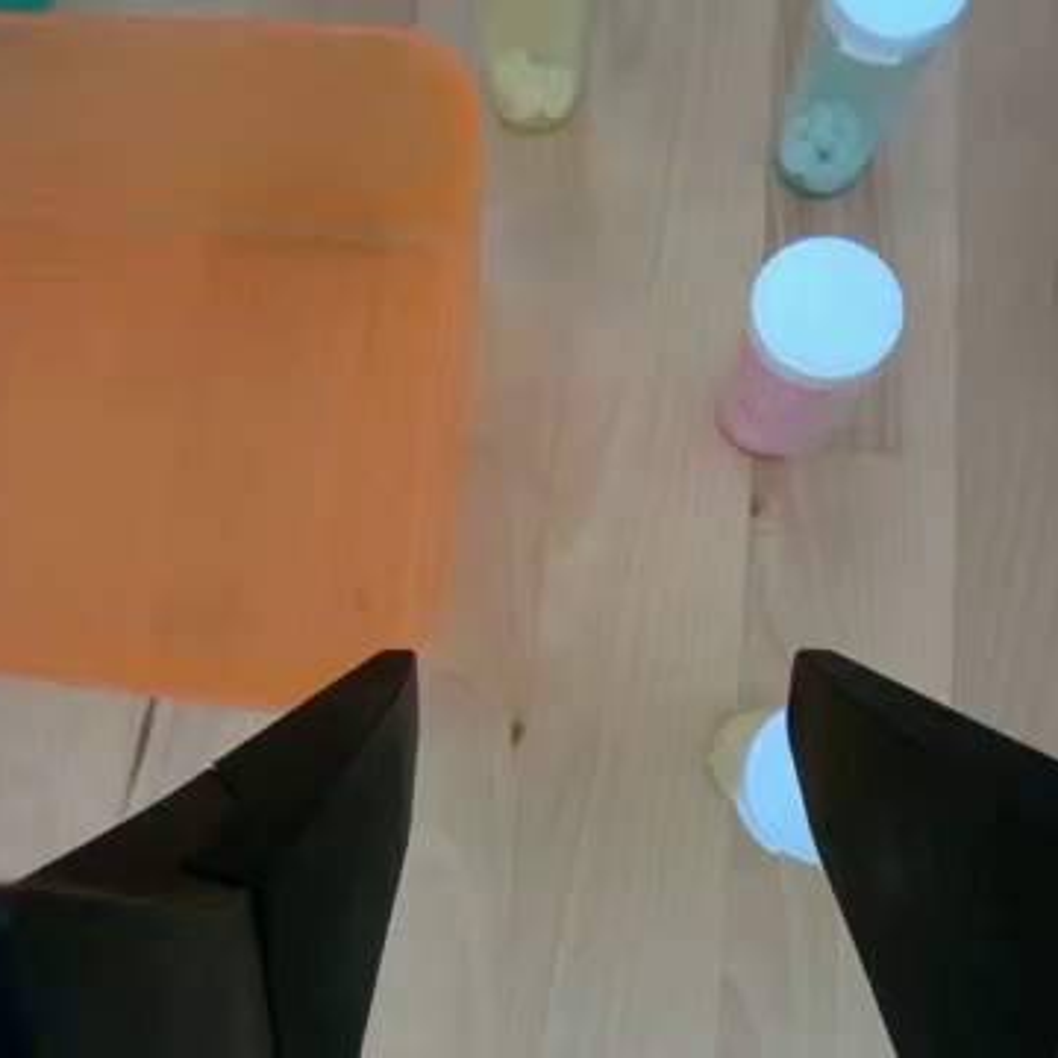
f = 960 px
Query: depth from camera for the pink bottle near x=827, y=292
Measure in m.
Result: 0.168 meters, roughly.
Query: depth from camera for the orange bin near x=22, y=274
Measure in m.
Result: 0.250 meters, roughly.
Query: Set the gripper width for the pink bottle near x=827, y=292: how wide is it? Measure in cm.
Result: Looks like 2.3 centimeters.
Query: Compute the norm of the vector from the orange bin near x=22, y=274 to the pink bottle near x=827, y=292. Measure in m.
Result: About 0.204 meters apart.
